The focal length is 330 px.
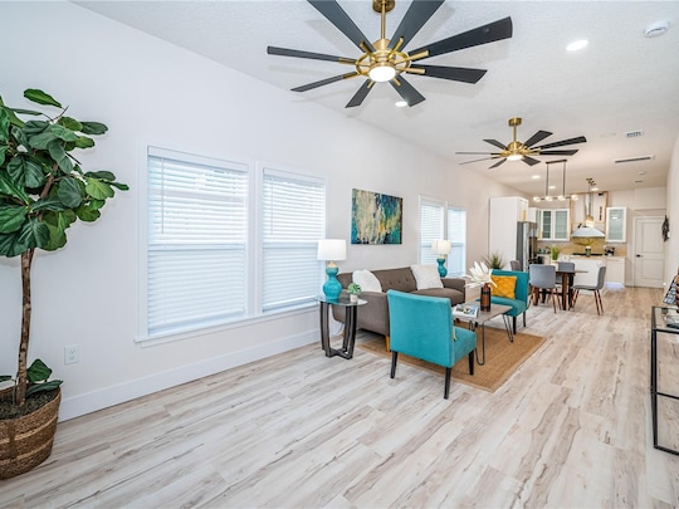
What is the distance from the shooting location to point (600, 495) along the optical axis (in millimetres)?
1797

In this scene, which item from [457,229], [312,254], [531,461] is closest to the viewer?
[531,461]

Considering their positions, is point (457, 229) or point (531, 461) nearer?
point (531, 461)

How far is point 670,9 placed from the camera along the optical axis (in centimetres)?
243

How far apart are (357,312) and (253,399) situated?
1.67 metres

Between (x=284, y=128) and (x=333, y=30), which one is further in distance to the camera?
(x=284, y=128)

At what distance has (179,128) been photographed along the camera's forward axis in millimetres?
3001

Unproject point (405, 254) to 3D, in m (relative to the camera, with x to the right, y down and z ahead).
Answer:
(1.17, 0.00, 5.84)

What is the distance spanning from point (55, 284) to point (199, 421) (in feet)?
4.80

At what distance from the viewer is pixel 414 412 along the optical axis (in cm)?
262

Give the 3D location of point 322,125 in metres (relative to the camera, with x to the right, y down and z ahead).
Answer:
(-0.22, -1.70, 4.32)

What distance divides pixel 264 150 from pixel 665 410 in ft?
14.3

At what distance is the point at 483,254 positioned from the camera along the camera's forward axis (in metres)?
8.35

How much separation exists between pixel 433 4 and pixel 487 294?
3231 millimetres

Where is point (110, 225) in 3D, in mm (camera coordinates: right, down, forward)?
(-1846, -233, 2618)

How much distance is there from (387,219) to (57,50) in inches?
167

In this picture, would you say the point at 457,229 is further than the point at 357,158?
Yes

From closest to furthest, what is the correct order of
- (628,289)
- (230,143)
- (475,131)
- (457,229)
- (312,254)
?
(230,143) < (312,254) < (475,131) < (457,229) < (628,289)

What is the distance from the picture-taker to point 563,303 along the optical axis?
21.4ft

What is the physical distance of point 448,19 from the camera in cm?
255

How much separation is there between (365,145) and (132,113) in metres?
3.12

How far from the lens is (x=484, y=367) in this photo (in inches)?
139

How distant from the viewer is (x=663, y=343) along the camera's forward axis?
441 centimetres
